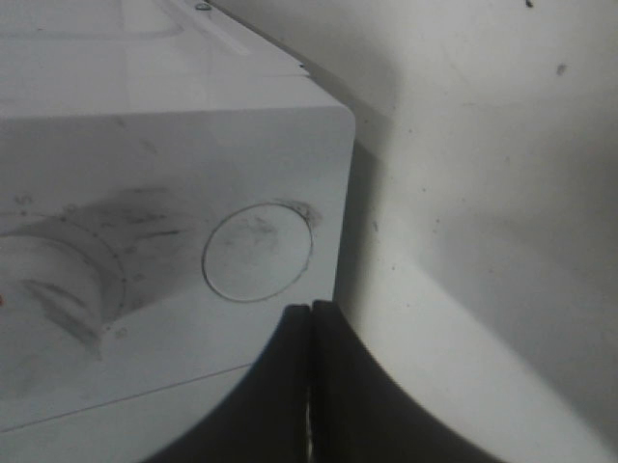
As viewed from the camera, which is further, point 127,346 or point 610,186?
point 127,346

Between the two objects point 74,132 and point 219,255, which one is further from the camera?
point 219,255

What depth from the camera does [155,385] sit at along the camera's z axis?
158mm

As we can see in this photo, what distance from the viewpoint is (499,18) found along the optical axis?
0.114 m

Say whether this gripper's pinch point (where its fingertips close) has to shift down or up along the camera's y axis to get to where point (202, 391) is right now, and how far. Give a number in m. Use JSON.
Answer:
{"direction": "down", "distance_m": 0.030}

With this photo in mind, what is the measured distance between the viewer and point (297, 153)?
0.140 metres

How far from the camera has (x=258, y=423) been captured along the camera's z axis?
68mm

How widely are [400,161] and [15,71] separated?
0.374 ft

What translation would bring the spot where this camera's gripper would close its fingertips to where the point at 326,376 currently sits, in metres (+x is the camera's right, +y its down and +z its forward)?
(0.003, -0.003, -0.035)

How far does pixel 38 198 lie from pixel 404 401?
9.5 cm

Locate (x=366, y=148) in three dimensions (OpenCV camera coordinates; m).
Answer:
(0.020, -0.024, 0.172)

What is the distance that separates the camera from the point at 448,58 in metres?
0.131

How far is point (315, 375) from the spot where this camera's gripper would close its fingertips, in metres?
0.022

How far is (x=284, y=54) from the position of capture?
8.03 inches

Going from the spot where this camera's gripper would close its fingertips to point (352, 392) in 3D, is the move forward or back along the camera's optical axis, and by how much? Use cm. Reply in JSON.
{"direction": "back", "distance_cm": 4.2}

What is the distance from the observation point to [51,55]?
154 mm

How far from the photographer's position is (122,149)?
119mm

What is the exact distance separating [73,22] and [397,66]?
0.466 feet

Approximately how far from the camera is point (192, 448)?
6.2 centimetres

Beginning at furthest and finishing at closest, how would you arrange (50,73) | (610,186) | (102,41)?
(102,41), (50,73), (610,186)

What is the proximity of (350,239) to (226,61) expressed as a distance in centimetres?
8.2

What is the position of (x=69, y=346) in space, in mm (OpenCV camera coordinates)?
(-59, 32, 119)

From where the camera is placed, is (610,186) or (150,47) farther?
(150,47)

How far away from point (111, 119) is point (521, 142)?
0.314 feet

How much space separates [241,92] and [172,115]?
0.096 feet

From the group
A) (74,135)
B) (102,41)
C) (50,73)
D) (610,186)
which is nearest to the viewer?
(610,186)

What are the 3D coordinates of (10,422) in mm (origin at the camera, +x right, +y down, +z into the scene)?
(-88, 61, 143)
